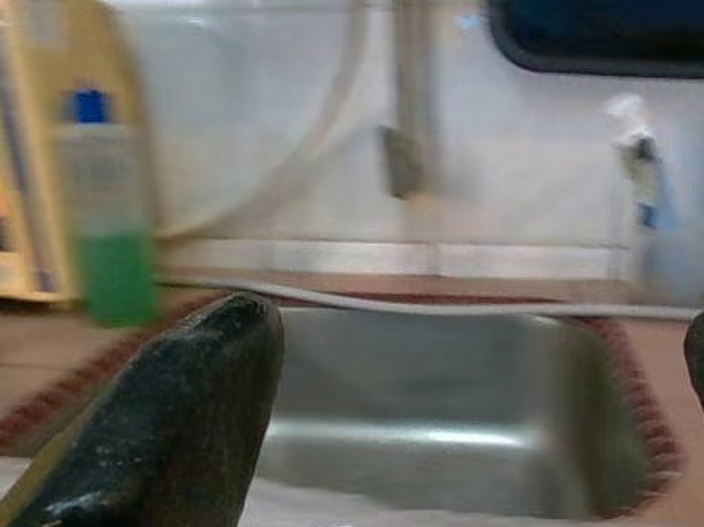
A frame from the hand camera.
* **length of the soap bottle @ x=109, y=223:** 19.7 centimetres
